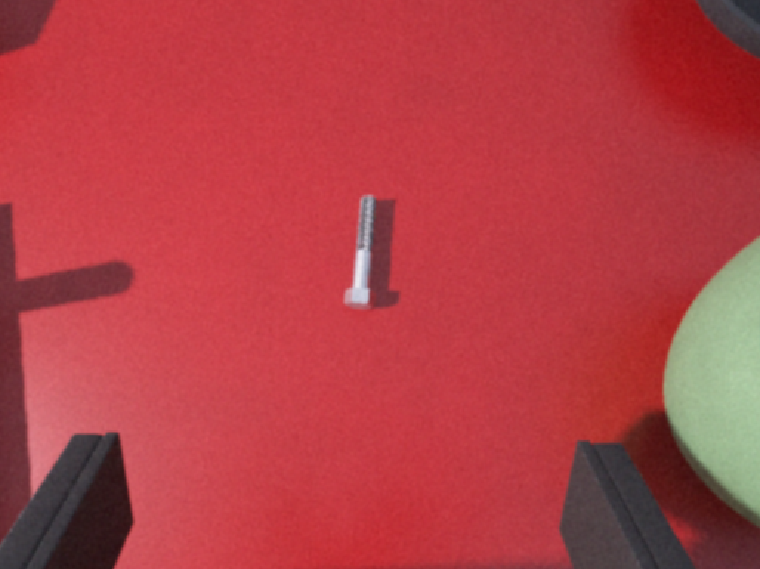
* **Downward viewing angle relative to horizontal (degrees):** 73
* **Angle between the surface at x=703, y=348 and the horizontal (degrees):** 85
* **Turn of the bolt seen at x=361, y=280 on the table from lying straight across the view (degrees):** 85
